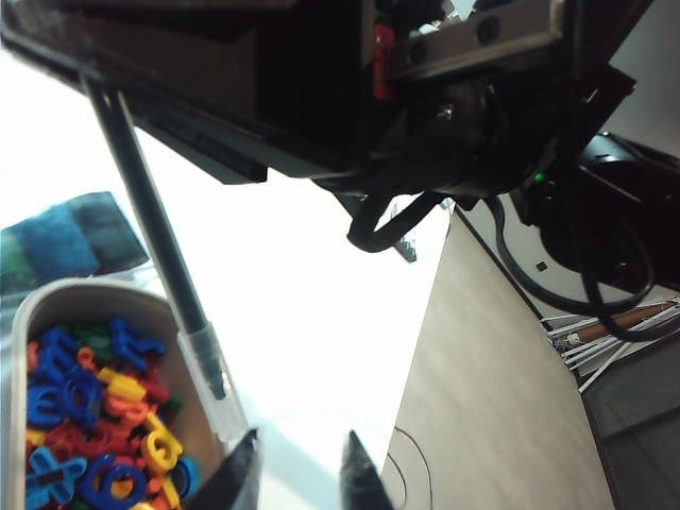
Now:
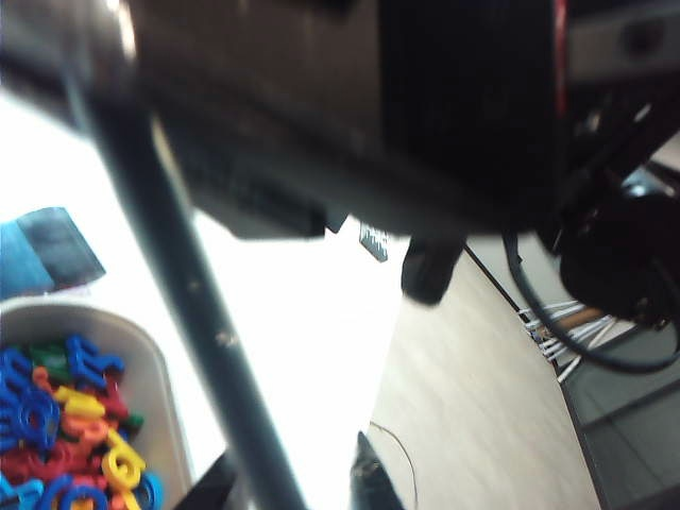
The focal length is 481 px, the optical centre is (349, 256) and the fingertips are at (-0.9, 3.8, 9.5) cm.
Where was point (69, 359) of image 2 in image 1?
[113, 341]
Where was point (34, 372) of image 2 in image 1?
[79, 352]
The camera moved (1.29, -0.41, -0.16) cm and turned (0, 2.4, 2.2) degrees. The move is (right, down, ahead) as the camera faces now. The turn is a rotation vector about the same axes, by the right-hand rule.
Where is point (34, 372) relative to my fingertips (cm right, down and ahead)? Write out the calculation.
Same point in image 1: (79, 352)
Lens distortion: small
With the camera's turn undone = (79, 352) rotated by (0, -2.4, -2.2) degrees = (56, 365)
Parallax in x = 56 - 34 = 22 px
Pixels from centre = 56 - 349 = -293 px
Depth = (focal length * move right - pixels from centre * move ahead) / parallax = (481 * 1.29 - (-293) * (-0.16)) / 22 = (620.49 - 46.88) / 22 = 573.61 / 22 = 26.1 cm
Right of the camera = (x - centre x) * depth / focal length = (34 - 349) * 26.1 / 481 = -17.1 cm
Down from the camera = (y - centre y) * depth / focal length = (372 - 256) * 26.1 / 481 = 6.3 cm
From the fingertips = (right, down, depth) - fingertips = (-17.1, 6.3, 26.1) - (-0.9, 3.8, 9.5) = (-16.2, 2.5, 16.6) cm
Between the fingers? no
